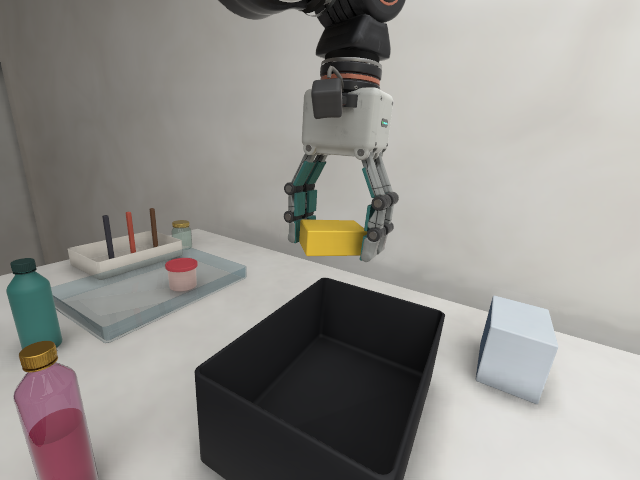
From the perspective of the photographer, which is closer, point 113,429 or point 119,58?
point 113,429

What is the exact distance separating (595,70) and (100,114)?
1.98 meters

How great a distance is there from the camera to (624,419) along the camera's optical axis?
0.47 metres

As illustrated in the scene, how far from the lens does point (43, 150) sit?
2.03m

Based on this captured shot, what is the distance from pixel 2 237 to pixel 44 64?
1323mm

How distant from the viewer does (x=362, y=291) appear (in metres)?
0.54

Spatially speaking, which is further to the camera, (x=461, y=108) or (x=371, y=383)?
(x=461, y=108)

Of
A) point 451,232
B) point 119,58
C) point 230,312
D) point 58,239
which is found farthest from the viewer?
point 58,239

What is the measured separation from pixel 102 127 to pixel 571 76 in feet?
6.39

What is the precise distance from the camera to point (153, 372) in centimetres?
49.1

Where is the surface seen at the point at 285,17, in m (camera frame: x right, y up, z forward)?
(-0.107, 0.692, 0.951)

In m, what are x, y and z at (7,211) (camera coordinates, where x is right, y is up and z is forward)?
(-2.278, 0.208, 2.231)

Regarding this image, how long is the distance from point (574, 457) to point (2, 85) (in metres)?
3.28

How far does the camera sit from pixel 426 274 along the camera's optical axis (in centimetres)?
91.3

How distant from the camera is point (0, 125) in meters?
2.11

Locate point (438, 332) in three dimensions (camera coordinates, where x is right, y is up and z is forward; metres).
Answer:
(0.164, -0.128, 0.424)

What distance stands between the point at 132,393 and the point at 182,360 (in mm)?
85

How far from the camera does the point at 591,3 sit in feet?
2.02

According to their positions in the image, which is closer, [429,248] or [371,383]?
[371,383]

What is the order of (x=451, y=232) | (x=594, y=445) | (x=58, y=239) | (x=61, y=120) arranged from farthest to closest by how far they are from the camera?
(x=58, y=239) → (x=61, y=120) → (x=451, y=232) → (x=594, y=445)

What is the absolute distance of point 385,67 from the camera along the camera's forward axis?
0.84 m

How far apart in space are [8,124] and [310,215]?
2883mm

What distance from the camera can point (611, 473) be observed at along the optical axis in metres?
0.38
